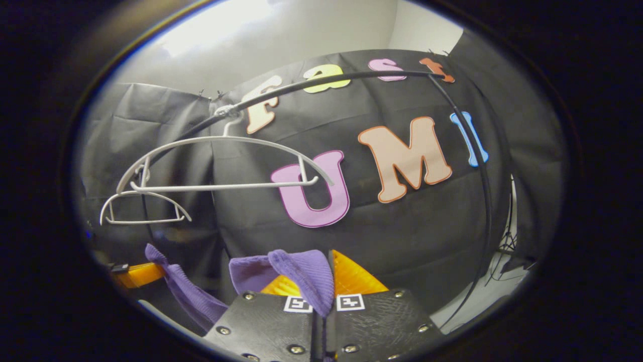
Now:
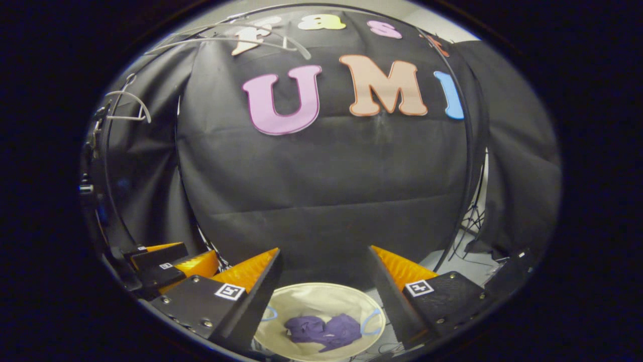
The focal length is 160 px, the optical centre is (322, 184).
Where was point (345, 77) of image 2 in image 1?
[367, 158]
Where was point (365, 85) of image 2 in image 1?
[389, 166]
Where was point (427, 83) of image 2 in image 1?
[446, 136]
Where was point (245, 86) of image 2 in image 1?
[273, 178]
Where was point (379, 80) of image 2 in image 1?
[401, 155]
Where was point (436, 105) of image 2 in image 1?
[459, 157]
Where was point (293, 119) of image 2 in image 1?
[327, 213]
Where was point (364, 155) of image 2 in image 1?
[397, 235]
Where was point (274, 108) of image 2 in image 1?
[306, 203]
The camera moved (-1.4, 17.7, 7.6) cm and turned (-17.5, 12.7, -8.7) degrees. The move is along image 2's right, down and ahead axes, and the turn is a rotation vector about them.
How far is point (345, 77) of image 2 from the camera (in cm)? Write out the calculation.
In image 1: (367, 158)
Lens distortion: too large to triangulate
Depth by eye ≈ 44.6 cm
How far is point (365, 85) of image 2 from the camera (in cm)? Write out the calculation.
In image 1: (389, 166)
Lens distortion: too large to triangulate
Depth by eye ≈ 45.0 cm
